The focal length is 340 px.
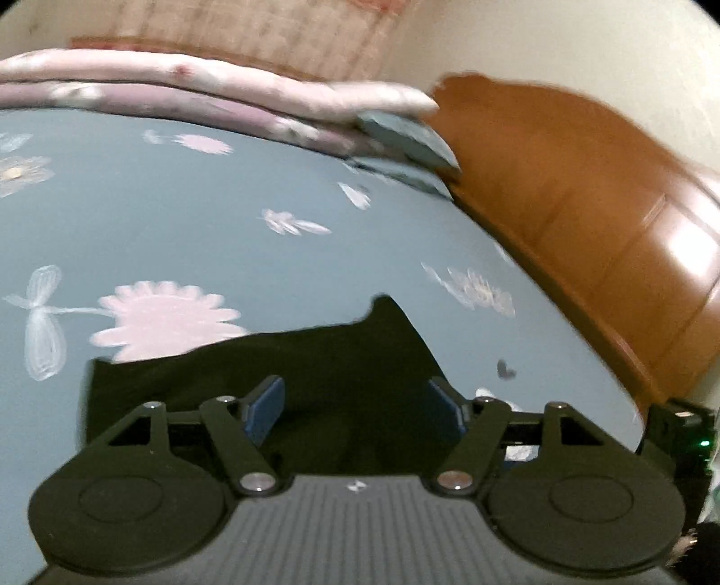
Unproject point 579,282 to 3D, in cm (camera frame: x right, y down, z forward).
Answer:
(61.4, -4.5, 75.5)

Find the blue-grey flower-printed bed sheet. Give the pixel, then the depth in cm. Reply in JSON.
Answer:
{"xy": [180, 216], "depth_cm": 41.3}

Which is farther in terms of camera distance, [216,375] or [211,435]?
[216,375]

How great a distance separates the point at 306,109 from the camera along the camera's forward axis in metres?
0.94

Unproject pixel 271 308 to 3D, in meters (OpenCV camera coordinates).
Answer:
(-0.090, 0.010, 0.350)

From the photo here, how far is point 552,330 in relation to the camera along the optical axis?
0.64 metres

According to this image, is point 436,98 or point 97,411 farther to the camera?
point 436,98

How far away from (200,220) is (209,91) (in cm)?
70.4

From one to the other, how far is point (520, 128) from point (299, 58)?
1758 mm

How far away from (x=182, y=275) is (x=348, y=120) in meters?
0.91

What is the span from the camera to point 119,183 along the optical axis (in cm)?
41.0

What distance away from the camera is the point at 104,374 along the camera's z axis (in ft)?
0.61

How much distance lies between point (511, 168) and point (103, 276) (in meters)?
1.21

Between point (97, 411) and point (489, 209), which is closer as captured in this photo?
point (97, 411)

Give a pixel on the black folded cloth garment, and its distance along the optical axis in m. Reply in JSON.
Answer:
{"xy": [315, 360], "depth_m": 0.281}

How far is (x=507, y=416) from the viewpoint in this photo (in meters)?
0.09

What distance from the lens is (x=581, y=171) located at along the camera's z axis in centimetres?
80.3

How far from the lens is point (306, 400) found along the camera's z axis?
0.779 feet

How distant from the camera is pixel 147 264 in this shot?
31.6 cm
